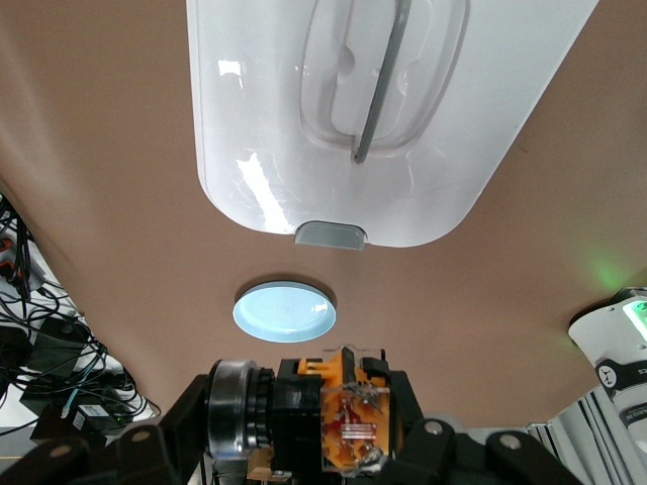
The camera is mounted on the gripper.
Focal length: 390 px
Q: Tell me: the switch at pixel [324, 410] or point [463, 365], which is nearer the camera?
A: the switch at pixel [324, 410]
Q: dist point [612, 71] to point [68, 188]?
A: roughly 65.6 cm
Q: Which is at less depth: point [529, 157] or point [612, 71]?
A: point [612, 71]
